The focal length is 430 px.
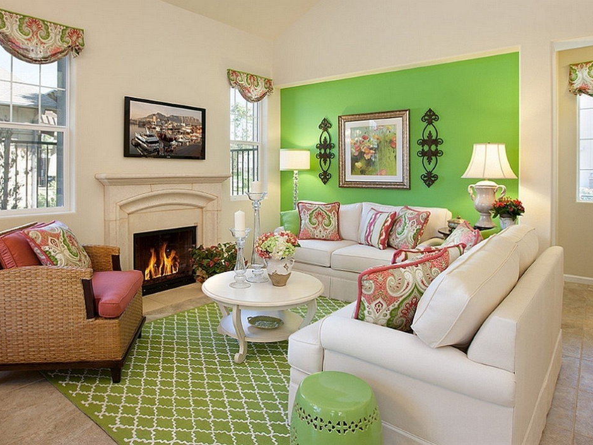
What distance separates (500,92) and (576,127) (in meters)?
1.31

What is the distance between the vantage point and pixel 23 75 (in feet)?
11.7

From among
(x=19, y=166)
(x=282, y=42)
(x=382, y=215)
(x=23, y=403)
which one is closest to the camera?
(x=23, y=403)

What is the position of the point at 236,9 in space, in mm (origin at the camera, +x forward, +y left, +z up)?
(4985, 702, 2476)

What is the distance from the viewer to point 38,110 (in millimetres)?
3685

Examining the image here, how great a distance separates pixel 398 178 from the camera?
507 cm

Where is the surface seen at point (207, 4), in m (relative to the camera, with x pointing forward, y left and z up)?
(4.74, 0.98, 2.42)

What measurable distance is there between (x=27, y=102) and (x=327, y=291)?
3.24m

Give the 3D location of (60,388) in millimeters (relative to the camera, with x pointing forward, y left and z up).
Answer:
(2509, 1388, -975)

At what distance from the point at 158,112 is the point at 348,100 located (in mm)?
2344

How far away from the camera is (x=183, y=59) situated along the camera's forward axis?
15.5 ft

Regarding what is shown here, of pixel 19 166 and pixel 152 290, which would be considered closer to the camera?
pixel 19 166

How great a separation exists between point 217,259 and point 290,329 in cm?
172

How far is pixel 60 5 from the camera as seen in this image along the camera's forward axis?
371cm

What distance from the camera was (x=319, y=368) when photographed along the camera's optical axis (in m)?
1.99

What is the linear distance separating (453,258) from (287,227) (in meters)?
2.85

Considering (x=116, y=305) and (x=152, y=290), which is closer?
(x=116, y=305)

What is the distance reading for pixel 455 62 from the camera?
4.59 meters

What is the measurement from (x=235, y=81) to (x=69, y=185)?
235cm

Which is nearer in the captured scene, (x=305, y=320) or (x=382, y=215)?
(x=305, y=320)

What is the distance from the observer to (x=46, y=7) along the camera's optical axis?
363 centimetres

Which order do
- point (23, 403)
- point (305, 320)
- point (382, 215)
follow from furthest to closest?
point (382, 215) > point (305, 320) > point (23, 403)

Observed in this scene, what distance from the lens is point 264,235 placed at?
3.10 meters
